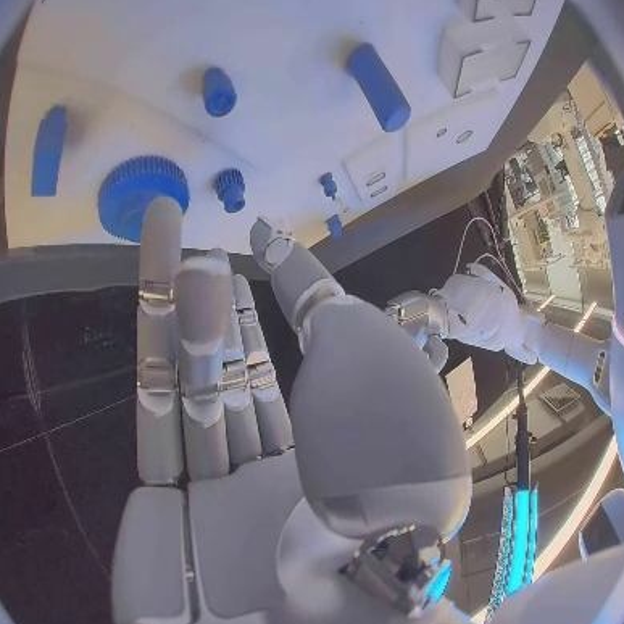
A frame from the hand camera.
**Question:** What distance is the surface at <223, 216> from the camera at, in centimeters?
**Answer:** about 18.7 centimetres

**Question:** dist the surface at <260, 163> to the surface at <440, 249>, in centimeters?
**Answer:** about 74.7 centimetres

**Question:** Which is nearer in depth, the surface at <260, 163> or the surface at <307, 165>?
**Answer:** the surface at <260, 163>

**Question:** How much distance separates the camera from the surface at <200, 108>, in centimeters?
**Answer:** about 8.0 centimetres

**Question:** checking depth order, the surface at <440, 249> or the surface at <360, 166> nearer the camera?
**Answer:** the surface at <360, 166>

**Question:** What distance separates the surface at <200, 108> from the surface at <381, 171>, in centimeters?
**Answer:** about 19.6 centimetres

